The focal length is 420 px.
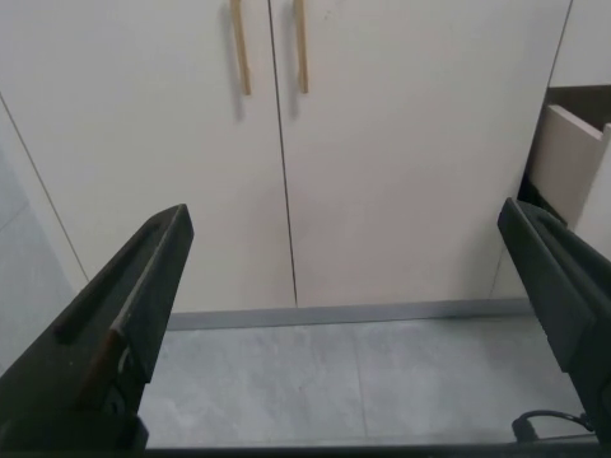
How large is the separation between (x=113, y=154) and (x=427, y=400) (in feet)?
2.376

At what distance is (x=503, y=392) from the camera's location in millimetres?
817

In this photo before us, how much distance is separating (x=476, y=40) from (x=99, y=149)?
1.857 ft

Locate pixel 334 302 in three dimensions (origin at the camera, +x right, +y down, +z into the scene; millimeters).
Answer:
(59, 151, 854)

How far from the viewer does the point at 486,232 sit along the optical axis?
0.758 meters

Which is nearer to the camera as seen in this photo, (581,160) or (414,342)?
(581,160)

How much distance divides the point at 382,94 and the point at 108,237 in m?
0.515

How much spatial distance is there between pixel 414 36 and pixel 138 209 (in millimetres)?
503

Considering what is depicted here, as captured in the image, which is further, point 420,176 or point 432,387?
point 432,387

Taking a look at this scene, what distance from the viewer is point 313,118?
0.618 metres

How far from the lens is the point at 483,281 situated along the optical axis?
2.735 ft

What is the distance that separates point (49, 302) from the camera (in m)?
0.713

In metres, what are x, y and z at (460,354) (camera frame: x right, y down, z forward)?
(0.335, 0.271, 0.881)

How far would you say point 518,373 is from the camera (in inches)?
33.24

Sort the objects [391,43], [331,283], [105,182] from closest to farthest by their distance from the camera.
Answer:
[391,43], [105,182], [331,283]

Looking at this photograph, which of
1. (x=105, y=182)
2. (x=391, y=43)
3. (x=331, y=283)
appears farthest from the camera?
(x=331, y=283)

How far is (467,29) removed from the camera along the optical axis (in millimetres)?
551

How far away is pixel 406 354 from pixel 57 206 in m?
0.728

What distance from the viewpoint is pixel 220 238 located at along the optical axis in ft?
2.437

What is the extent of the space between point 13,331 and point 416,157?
676mm

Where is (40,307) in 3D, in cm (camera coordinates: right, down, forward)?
(-44.0, 13.0, 69.0)

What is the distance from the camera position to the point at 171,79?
57.5 cm

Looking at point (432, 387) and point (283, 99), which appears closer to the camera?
point (283, 99)
